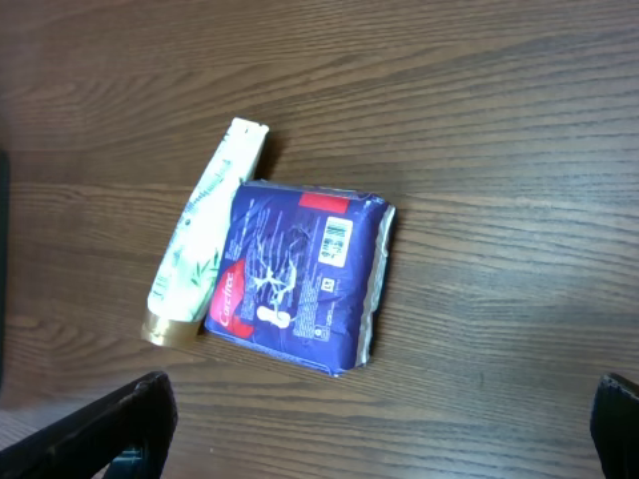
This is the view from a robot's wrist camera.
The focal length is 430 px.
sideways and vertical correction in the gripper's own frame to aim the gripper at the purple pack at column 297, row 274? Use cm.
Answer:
left: 6.0, then down: 8.0
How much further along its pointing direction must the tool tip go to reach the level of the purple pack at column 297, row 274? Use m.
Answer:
0.196
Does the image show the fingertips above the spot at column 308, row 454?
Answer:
yes
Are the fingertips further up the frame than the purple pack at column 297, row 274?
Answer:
no
